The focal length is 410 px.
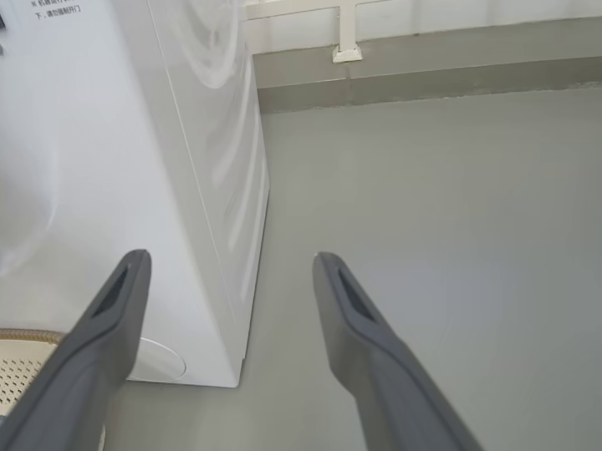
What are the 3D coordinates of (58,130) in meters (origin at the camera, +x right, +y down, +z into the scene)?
(-0.167, -0.065, 0.255)

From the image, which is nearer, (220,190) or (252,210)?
(220,190)

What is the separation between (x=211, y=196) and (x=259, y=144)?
0.30 meters

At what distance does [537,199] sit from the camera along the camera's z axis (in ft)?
2.36

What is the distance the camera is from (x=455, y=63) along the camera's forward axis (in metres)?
0.93

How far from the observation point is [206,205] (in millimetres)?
369

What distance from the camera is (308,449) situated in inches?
18.20

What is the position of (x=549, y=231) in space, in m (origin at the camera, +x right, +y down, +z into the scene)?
(0.355, 0.007, 0.668)

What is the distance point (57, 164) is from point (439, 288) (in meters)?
0.51

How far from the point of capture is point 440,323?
0.57m

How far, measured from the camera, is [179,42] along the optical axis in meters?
0.30

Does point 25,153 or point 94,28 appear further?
point 25,153

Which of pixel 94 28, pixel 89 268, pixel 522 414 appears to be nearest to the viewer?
pixel 94 28

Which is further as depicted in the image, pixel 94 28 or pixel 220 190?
pixel 220 190

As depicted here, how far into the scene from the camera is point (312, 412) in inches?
19.32

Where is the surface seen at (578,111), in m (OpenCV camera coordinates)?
(0.537, -0.226, 0.890)

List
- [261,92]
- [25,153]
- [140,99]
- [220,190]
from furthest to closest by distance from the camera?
1. [261,92]
2. [220,190]
3. [25,153]
4. [140,99]

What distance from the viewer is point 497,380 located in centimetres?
51.2

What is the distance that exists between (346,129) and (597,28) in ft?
2.00

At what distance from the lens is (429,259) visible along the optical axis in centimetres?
64.4

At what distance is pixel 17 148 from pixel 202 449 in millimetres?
376

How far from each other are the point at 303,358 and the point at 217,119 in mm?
317
